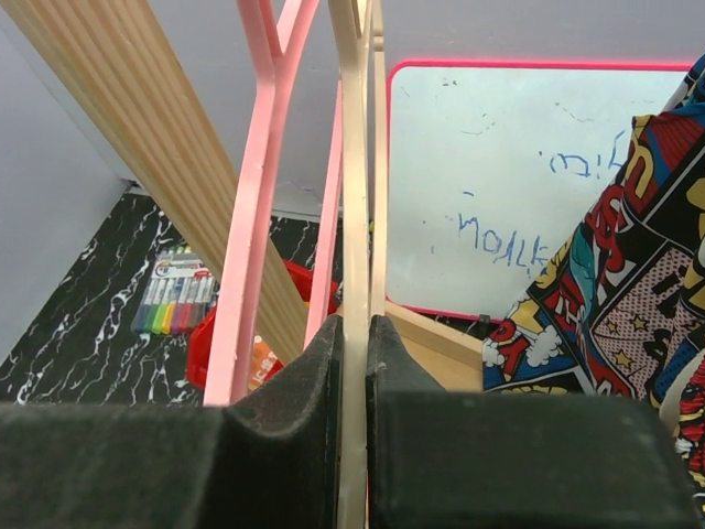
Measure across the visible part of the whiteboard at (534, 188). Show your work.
Physical size ≈ 23.0 cm
Opposite edges: (533, 277), (536, 67)
Apparent size = √((536 - 533)² + (277 - 67)²) = 210 px
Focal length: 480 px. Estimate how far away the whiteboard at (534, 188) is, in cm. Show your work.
Distance from the camera = focal length × physical size / apparent size = 480 × 23.0 / 210 = 52.6 cm
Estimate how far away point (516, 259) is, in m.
0.56
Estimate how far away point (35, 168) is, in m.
0.68
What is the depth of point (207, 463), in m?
0.03
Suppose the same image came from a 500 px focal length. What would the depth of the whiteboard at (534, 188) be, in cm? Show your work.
Distance from the camera = focal length × physical size / apparent size = 500 × 23.0 / 210 = 54.8 cm
